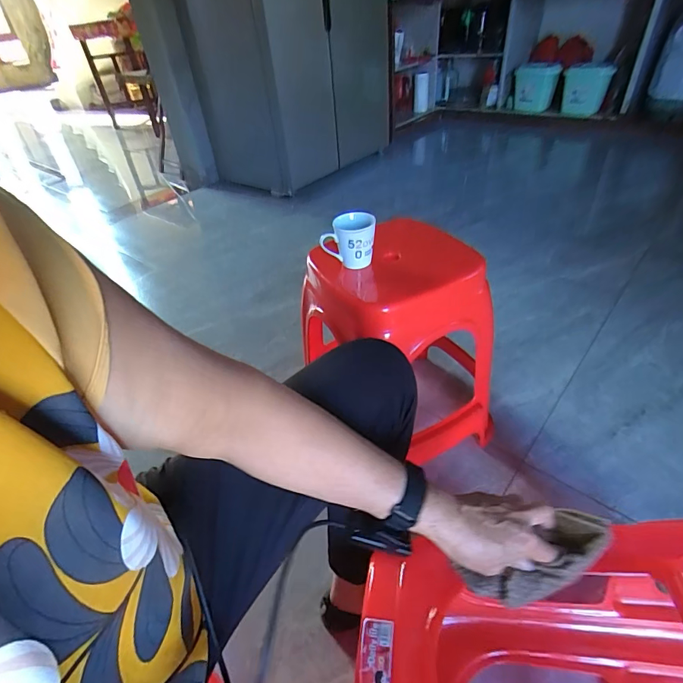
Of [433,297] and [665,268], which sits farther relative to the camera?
[665,268]

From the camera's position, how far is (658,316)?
1.248m

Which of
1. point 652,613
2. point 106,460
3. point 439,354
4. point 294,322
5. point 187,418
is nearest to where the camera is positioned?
point 106,460

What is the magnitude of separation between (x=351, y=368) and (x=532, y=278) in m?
1.172

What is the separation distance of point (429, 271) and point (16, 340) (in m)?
0.637

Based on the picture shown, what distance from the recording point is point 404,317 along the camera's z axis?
683mm

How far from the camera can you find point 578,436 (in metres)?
0.981

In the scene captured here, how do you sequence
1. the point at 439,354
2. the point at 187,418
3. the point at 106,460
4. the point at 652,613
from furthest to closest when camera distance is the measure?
the point at 439,354
the point at 652,613
the point at 187,418
the point at 106,460

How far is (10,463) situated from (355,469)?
284 mm

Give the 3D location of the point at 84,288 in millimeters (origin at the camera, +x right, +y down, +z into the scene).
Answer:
(-134, -27, 210)

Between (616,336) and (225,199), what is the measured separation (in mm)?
1922

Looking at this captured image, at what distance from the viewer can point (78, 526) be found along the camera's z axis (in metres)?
0.185

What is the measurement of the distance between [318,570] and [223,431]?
570 mm

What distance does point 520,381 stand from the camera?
111.5 cm

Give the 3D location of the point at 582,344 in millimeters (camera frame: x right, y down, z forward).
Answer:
(674, 6, 1183)

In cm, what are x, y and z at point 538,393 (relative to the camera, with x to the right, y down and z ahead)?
(50.4, 13.2, 107.9)

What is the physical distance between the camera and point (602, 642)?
0.646 m

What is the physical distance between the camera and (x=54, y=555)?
0.176 metres

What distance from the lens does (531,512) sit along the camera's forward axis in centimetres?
45.2

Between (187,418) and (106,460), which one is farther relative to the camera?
(187,418)

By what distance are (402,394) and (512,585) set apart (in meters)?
0.235

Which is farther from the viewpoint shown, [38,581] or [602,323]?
[602,323]

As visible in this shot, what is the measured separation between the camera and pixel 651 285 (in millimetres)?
1364
